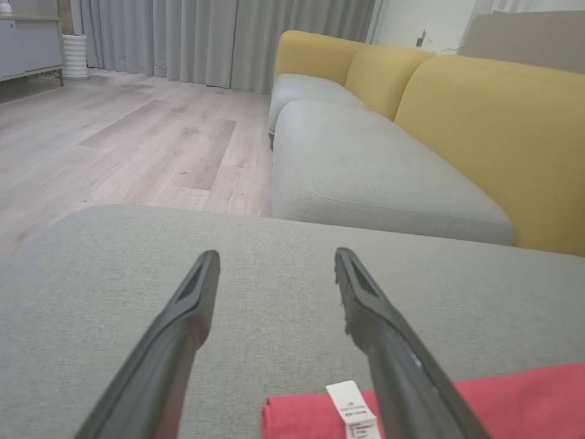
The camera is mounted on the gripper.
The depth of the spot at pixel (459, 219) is 71.4 centimetres.
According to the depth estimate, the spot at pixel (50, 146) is 139.5 centimetres from the camera.
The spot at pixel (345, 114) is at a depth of 136.7 centimetres.
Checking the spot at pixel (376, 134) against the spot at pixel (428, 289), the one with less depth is the spot at pixel (428, 289).
